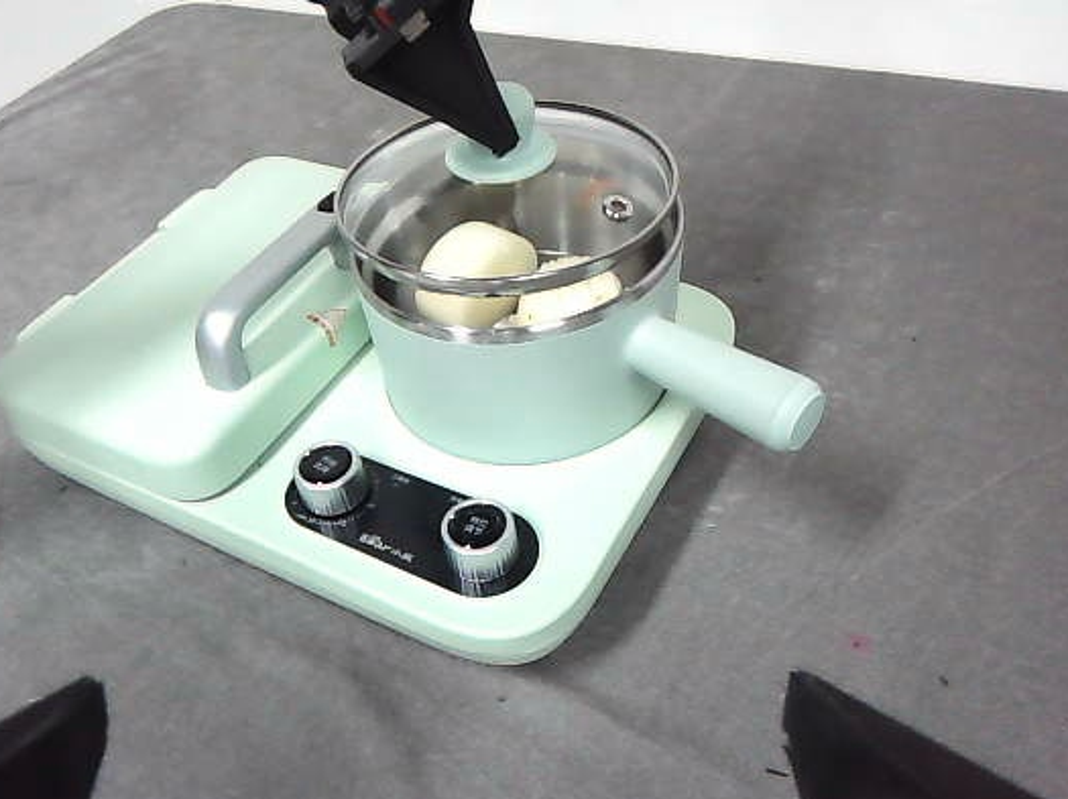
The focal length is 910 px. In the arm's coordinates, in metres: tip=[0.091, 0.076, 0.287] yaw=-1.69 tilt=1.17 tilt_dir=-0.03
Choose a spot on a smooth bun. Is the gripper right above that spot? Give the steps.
Smooth bun: pixel (472, 257)
Spot straight below the gripper: below the picture
Error right in the picture ≈ -0.010 m
Error up in the picture ≈ 0.313 m
Picture right, in the arm's axes = (cos(yaw), sin(yaw)) = (cos(-1.69), sin(-1.69)) = (-0.119, -0.993)
Picture up, in the arm's axes = (-sin(yaw), cos(yaw)) = (0.993, -0.119)
Move = error right × picture right + error up × picture up = -0.010 × (-0.119, -0.993) + 0.313 × (0.993, -0.119) = (0.312, -0.027) m
Goal = tip + move = (0.091, 0.076) + (0.312, -0.027) = (0.403, 0.049) m
Distance to move = √(0.312² + (-0.027)²) = 0.313 m
Lined up (within 0.02 m)? 0.313 ≥ 0.02, so no
